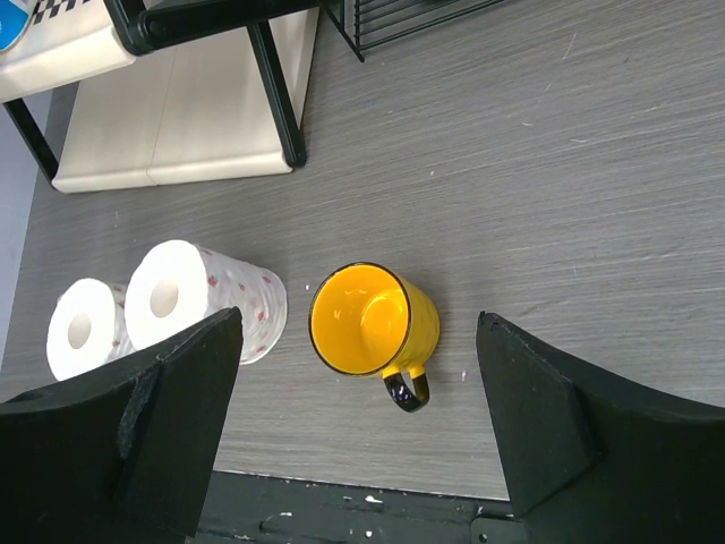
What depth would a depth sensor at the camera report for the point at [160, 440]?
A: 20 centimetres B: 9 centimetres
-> B
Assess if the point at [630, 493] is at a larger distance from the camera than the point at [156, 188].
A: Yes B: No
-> B
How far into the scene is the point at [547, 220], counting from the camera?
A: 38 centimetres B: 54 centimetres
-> A
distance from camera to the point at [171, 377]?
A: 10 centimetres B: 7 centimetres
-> A
